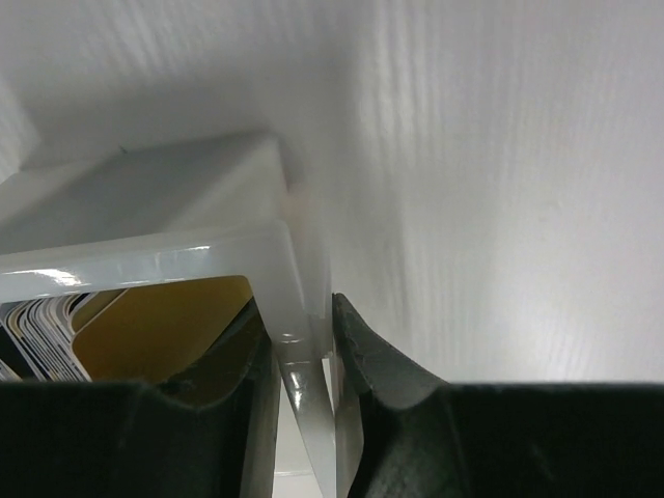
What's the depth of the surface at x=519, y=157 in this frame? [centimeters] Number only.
16.5
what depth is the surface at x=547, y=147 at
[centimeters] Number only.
16.3
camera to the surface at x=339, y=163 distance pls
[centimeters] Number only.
16.4
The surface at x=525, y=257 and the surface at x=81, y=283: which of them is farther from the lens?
surface at x=525, y=257
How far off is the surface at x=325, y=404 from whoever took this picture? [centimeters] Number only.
12.2
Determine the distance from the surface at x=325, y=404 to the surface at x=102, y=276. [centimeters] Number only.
6.6
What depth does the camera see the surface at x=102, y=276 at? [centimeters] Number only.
9.3
